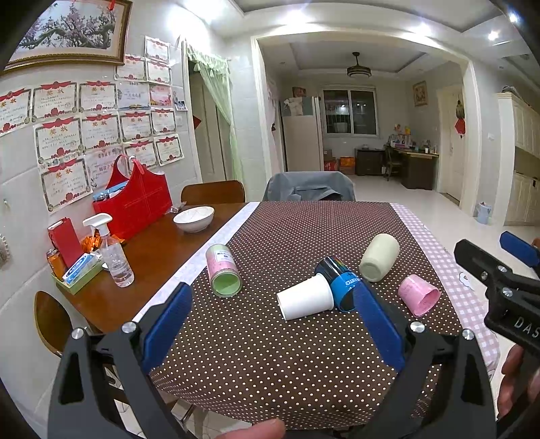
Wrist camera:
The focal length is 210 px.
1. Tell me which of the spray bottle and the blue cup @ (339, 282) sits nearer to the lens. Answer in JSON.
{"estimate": "blue cup"}
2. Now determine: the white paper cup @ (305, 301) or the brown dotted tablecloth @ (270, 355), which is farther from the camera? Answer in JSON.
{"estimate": "white paper cup"}
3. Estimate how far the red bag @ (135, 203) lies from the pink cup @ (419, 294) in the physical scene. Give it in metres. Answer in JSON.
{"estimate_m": 1.044}
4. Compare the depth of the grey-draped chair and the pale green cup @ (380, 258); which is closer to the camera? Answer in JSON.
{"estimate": "pale green cup"}
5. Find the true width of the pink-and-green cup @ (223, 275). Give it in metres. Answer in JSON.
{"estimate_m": 0.064}
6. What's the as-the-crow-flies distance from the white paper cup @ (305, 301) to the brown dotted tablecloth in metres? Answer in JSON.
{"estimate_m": 0.109}
